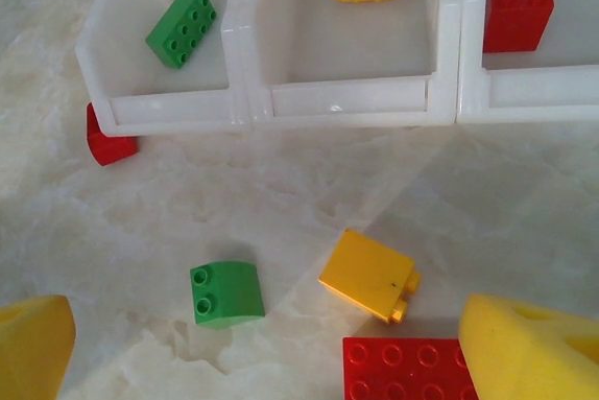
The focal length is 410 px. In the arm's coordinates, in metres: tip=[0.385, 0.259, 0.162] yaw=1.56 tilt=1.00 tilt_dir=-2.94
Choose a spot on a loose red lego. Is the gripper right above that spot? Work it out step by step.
Loose red lego: pixel (406, 376)
Going straight down, the gripper lands at: (347, 357)
Offset right in the image ≈ 0.026 m
Offset up in the image ≈ -0.009 m
Image right, in the arm's axes = (cos(yaw), sin(yaw)) = (cos(1.56), sin(1.56)) = (0.011, 1.000)
Image up, in the arm's axes = (-sin(yaw), cos(yaw)) = (-1.000, 0.011)
Move = offset right × image right + offset up × image up = 0.026 × (0.011, 1.000) + (-0.009) × (-1.000, 0.011) = (0.009, 0.026) m
Target = tip + move = (0.385, 0.259) + (0.009, 0.026) = (0.394, 0.285) m
Distance to move = √(0.009² + 0.026²) = 0.028 m
Lined up (within 0.02 m)? 0.028 ≥ 0.02, so no
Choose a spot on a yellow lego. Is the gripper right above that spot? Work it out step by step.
Yellow lego: pixel (369, 273)
Going straight down, the gripper lands at: (347, 357)
Offset right in the image ≈ 0.017 m
Offset up in the image ≈ 0.037 m
Image right, in the arm's axes = (cos(yaw), sin(yaw)) = (cos(1.56), sin(1.56)) = (0.011, 1.000)
Image up, in the arm's axes = (-sin(yaw), cos(yaw)) = (-1.000, 0.011)
Move = offset right × image right + offset up × image up = 0.017 × (0.011, 1.000) + 0.037 × (-1.000, 0.011) = (-0.037, 0.017) m
Target = tip + move = (0.385, 0.259) + (-0.037, 0.017) = (0.348, 0.276) m
Distance to move = √((-0.037)² + 0.017²) = 0.041 m
Lined up (within 0.02 m)? 0.041 ≥ 0.02, so no
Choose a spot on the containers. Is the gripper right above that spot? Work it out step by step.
Containers: pixel (339, 100)
Going straight down, the gripper lands at: (347, 357)
Offset right in the image ≈ 0.013 m
Offset up in the image ≈ 0.136 m
Image right, in the arm's axes = (cos(yaw), sin(yaw)) = (cos(1.56), sin(1.56)) = (0.011, 1.000)
Image up, in the arm's axes = (-sin(yaw), cos(yaw)) = (-1.000, 0.011)
Move = offset right × image right + offset up × image up = 0.013 × (0.011, 1.000) + 0.136 × (-1.000, 0.011) = (-0.136, 0.014) m
Target = tip + move = (0.385, 0.259) + (-0.136, 0.014) = (0.249, 0.273) m
Distance to move = √((-0.136)² + 0.014²) = 0.137 m
Lined up (within 0.02 m)? 0.137 ≥ 0.02, so no
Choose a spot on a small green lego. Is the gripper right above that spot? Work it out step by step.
Small green lego: pixel (229, 293)
Going straight down, the gripper lands at: (347, 357)
Offset right in the image ≈ -0.061 m
Offset up in the image ≈ 0.033 m
Image right, in the arm's axes = (cos(yaw), sin(yaw)) = (cos(1.56), sin(1.56)) = (0.011, 1.000)
Image up, in the arm's axes = (-sin(yaw), cos(yaw)) = (-1.000, 0.011)
Move = offset right × image right + offset up × image up = -0.061 × (0.011, 1.000) + 0.033 × (-1.000, 0.011) = (-0.034, -0.061) m
Target = tip + move = (0.385, 0.259) + (-0.034, -0.061) = (0.351, 0.198) m
Distance to move = √((-0.034)² + (-0.061)²) = 0.070 m
Lined up (within 0.02 m)? 0.070 ≥ 0.02, so no
